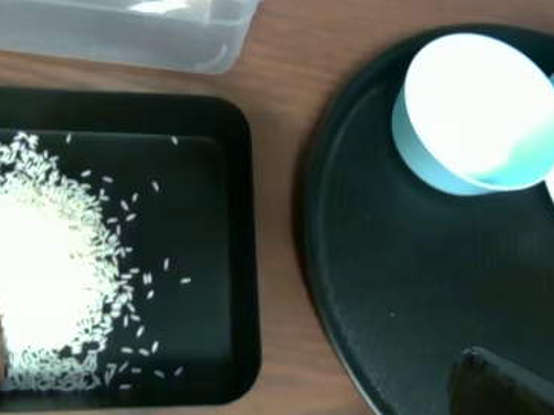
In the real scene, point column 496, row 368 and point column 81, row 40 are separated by 13 inches, point to point.
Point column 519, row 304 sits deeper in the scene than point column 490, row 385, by 11 inches.
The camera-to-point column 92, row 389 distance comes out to 11 inches.
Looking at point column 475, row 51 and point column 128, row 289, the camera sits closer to point column 128, row 289.
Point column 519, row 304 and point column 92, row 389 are 11 inches apart.
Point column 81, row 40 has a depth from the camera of 13 inches.
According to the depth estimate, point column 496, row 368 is 3 inches from the camera.
